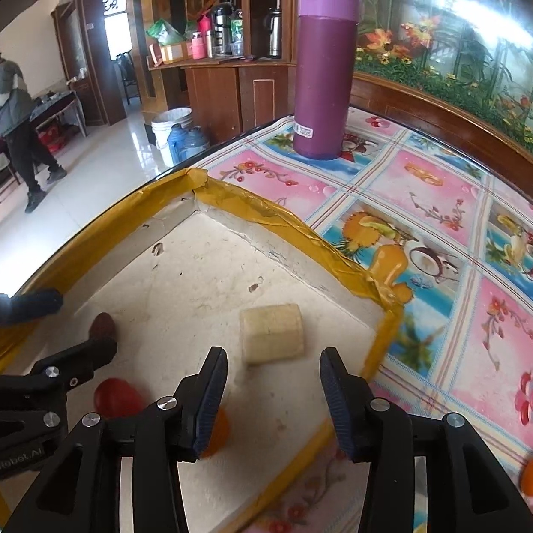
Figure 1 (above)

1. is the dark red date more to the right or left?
left
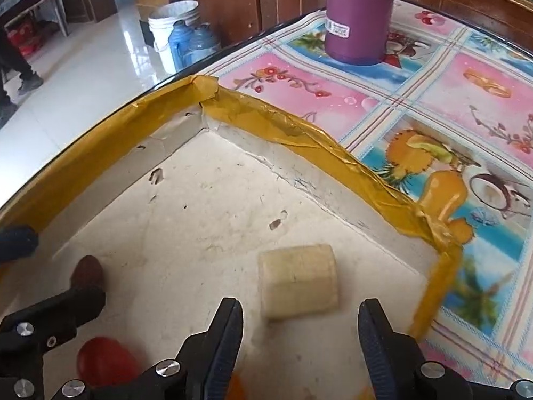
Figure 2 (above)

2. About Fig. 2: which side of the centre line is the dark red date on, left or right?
left
